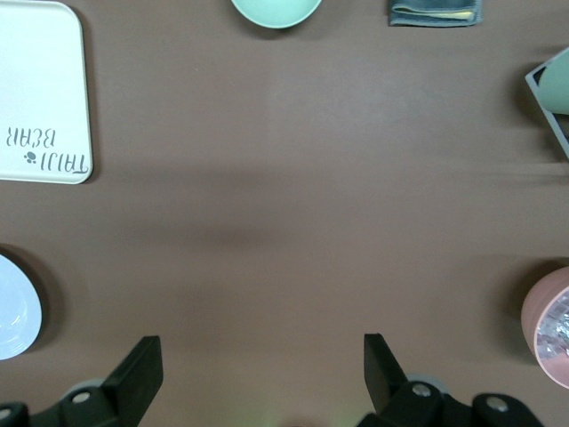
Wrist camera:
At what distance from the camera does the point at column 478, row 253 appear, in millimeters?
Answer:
551 mm
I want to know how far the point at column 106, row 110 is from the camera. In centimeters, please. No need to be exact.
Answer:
53 cm
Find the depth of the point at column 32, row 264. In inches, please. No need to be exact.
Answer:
24 in
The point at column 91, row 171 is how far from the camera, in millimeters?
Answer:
555 mm
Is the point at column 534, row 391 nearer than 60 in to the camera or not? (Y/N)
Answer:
Y
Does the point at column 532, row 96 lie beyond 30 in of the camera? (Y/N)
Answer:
N
